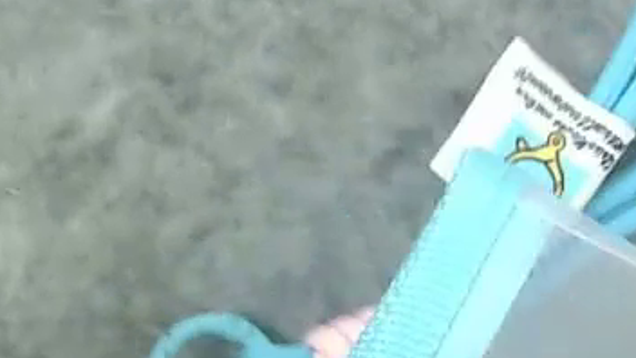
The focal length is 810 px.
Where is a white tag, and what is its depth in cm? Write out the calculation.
Position in the image: (526, 116)
Opposite edges: (472, 101), (596, 189)
Size in pixels = sqrt((596 - 472)^2 + (189 - 101)^2) = 152 px
Actual size ≈ 2.9 cm
Distance = focal length * actual size / size in pixels = 810 * 2.9 / 152 = 15.5 cm
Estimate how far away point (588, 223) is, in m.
0.163
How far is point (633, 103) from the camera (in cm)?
16.0
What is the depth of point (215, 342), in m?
0.150
